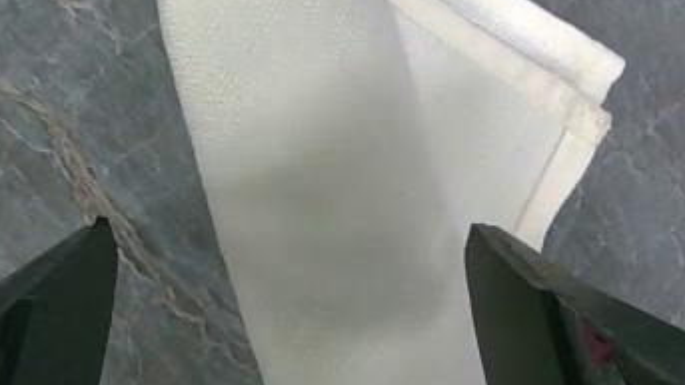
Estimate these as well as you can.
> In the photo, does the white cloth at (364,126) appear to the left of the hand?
No.
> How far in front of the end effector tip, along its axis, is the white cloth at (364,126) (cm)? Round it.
Around 3 centimetres.
